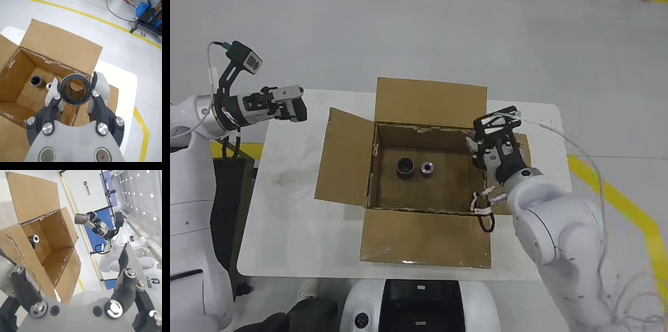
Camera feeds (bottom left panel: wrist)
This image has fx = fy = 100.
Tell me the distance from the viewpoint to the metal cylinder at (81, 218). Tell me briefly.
The depth is 18.2 inches.
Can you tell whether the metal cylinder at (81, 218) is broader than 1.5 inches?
Yes.
